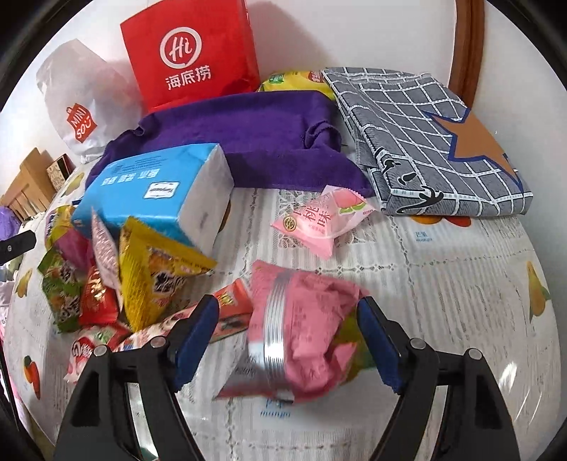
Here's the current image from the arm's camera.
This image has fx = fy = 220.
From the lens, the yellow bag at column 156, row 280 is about 0.11 metres away.
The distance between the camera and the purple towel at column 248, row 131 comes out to 0.27 metres.
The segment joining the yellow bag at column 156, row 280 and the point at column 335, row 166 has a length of 0.16 metres.
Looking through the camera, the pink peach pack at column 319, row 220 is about 0.15 metres away.
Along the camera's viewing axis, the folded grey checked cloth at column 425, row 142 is 0.21 metres out.
